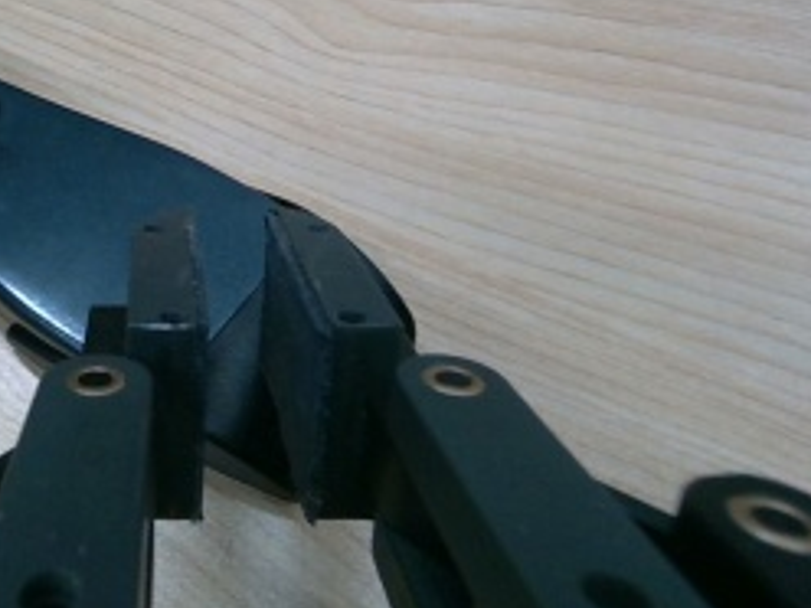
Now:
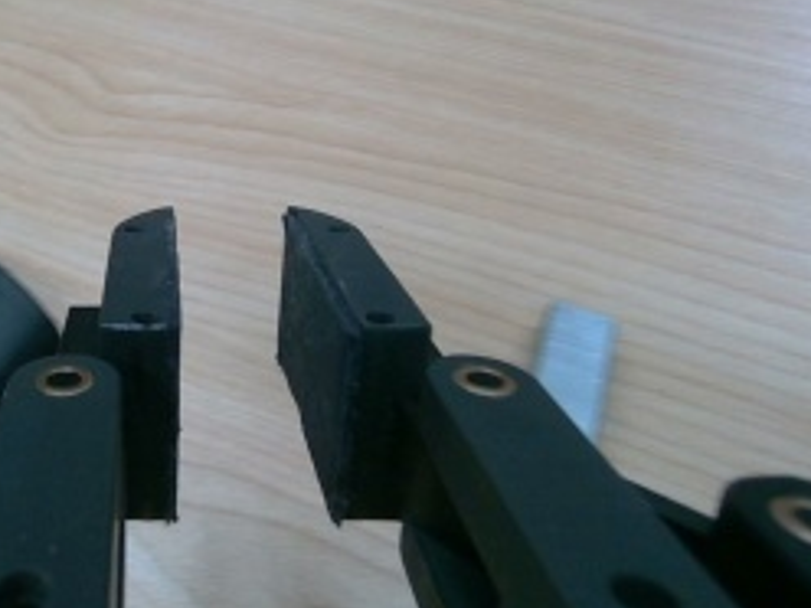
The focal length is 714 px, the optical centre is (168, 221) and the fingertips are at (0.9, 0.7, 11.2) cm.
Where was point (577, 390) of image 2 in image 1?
out of view
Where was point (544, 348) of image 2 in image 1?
out of view
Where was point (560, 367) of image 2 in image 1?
out of view
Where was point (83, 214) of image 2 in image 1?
[390, 151]
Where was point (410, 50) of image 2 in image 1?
out of view
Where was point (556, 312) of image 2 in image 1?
out of view
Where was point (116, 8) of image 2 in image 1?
out of view
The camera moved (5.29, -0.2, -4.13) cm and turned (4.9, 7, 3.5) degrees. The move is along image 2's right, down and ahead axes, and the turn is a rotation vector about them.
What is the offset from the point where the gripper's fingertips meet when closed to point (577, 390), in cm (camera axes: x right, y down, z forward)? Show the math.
Match in image 1: out of view, so can't triangulate
Depth ≈ 13.9 cm
Right of the camera = (x - centre x) · depth / focal length = (577 - 168) · 13.9 / 714 = 8.0 cm
Down from the camera = (y - centre y) · depth / focal length = (390 - 221) · 13.9 / 714 = 3.3 cm
From the fingertips = (right, down, depth) - fingertips = (8.0, 3.3, 13.9) - (0.9, 0.7, 11.2) = (7.1, 2.6, 2.7) cm
Between the fingers? no
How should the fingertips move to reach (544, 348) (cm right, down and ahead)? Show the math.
Match in image 1: out of view, so can't triangulate
Depth ≈ 14.7 cm
Right of the camera = (x - centre x) · depth / focal length = (544 - 168) · 14.7 / 714 = 7.7 cm
Down from the camera = (y - centre y) · depth / focal length = (348 - 221) · 14.7 / 714 = 2.6 cm
From the fingertips = (right, down, depth) - fingertips = (7.7, 2.6, 14.7) - (0.9, 0.7, 11.2) = (6.8, 1.9, 3.5) cm
Between the fingers? no
